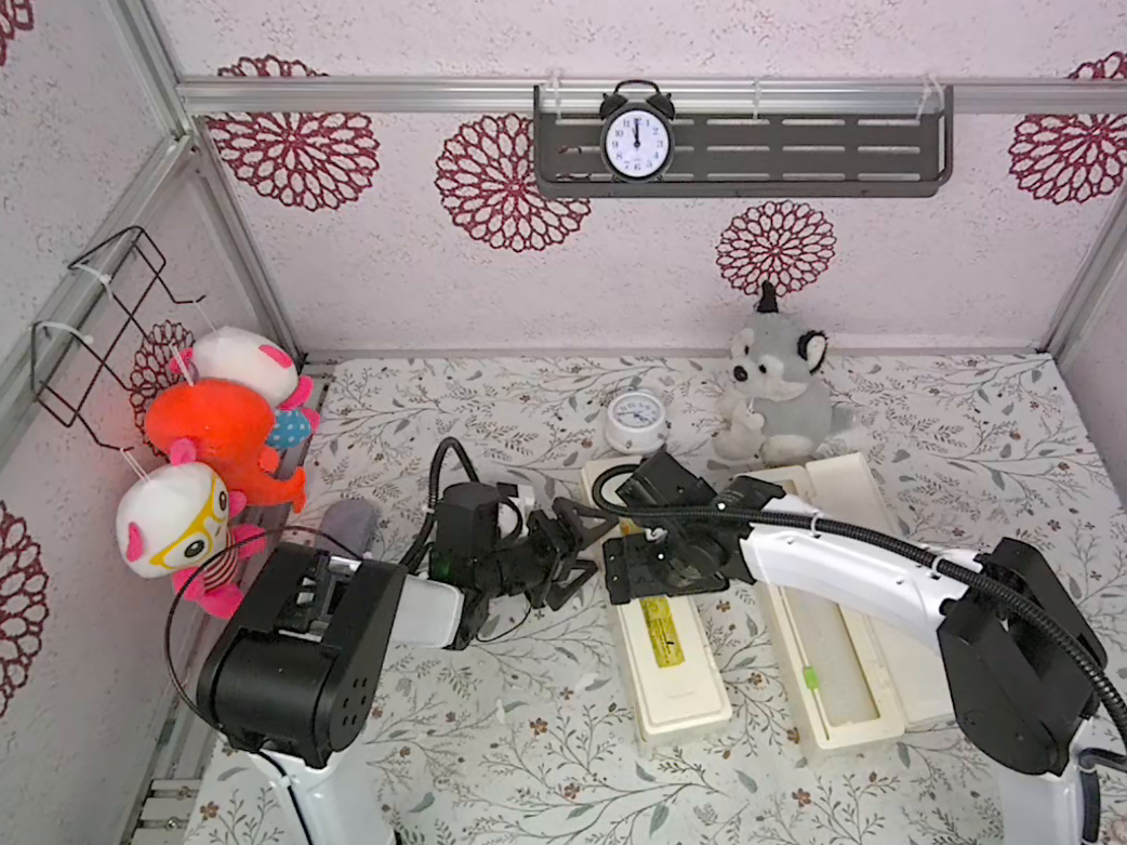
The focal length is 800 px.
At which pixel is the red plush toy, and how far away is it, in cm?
(226, 423), 89.0 cm
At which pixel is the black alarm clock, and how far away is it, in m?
(635, 131), 0.911 m
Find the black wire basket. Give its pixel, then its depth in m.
(102, 294), 0.794 m
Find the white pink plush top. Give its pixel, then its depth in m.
(248, 358), 0.965 m
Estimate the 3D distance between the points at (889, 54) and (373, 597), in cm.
82.3
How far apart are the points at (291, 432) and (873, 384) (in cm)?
82.7
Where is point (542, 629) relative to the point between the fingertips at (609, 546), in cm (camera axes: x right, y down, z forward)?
-8.0, 9.8, 0.1
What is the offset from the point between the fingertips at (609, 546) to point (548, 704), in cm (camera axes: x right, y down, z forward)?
-6.5, 16.7, -5.9
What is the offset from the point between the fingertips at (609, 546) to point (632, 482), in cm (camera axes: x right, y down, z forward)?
2.9, -9.1, -22.0
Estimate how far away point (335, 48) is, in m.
0.919
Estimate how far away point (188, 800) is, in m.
0.846
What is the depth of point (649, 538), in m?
0.829
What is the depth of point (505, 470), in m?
1.106
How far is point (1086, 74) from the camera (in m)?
0.951
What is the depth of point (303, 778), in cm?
53.8
